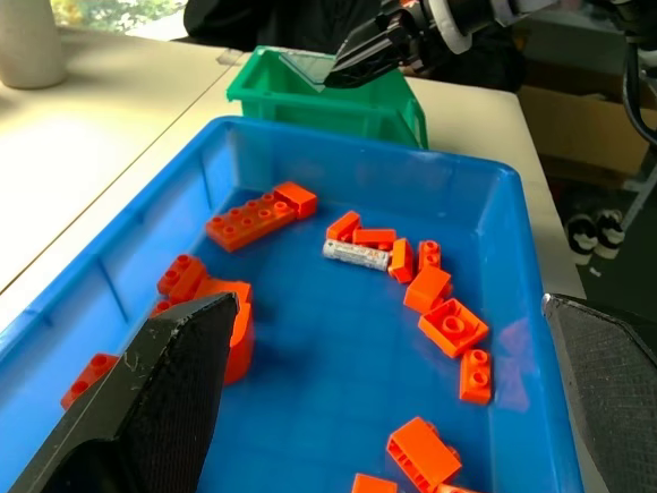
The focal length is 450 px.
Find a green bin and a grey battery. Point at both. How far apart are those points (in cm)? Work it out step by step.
Green bin: at (380, 110), depth ≈ 33.9 cm
Grey battery: at (344, 252), depth ≈ 30.1 cm
Gap in the image plane ≈ 11.3 cm
Depth gap = 33.9 - 30.1 = 3.8 cm
Total distance = √(gap in the image plane² + depth gap²) = √(11.3² + 3.8²) = 11.9 cm
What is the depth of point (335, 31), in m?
0.813
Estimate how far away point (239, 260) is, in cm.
30.2
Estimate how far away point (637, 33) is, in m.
0.289
